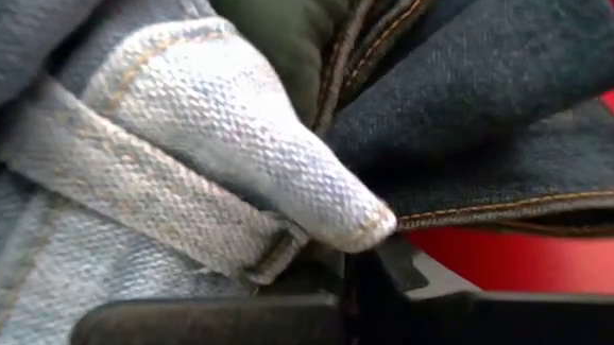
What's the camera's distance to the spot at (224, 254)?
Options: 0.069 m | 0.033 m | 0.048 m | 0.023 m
0.069 m
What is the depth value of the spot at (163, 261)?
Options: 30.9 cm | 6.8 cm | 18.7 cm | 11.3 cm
6.8 cm
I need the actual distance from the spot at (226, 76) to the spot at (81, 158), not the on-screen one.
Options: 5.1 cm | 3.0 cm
3.0 cm
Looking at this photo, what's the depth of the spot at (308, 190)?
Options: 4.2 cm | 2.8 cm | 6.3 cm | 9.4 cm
6.3 cm
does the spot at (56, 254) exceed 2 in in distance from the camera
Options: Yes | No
Yes
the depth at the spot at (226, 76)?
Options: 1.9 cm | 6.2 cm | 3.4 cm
6.2 cm
